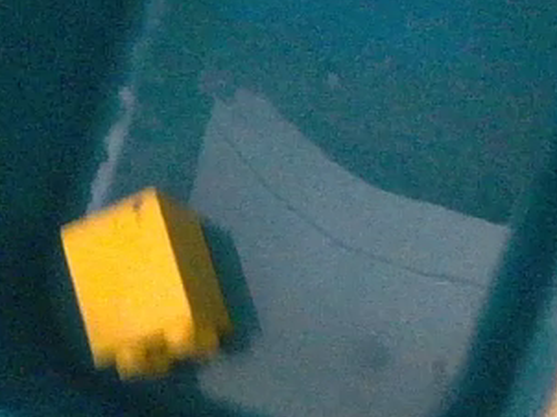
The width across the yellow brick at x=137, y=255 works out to 4.1cm.
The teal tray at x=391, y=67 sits 21.3cm from the camera.
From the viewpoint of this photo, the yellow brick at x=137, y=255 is 19.8cm away.
